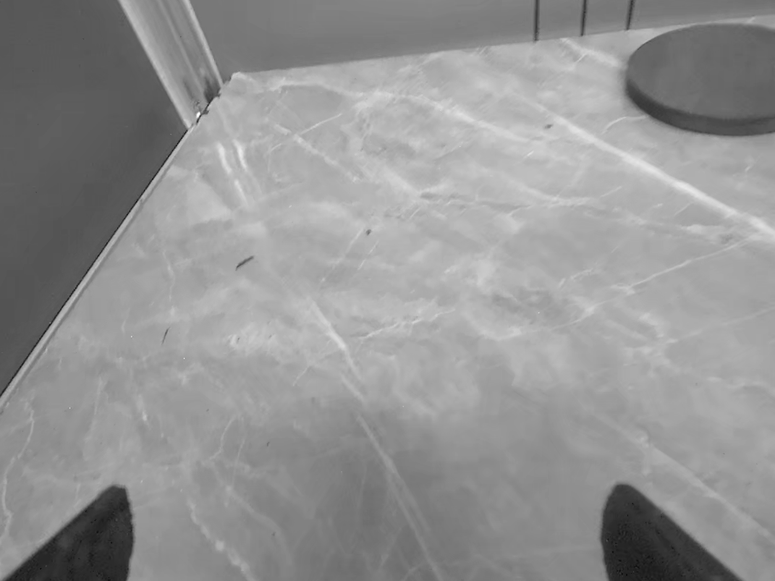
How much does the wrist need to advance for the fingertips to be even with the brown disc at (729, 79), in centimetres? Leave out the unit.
24.4
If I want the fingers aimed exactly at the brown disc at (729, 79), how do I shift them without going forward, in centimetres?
22.6 to the right, 3.6 up
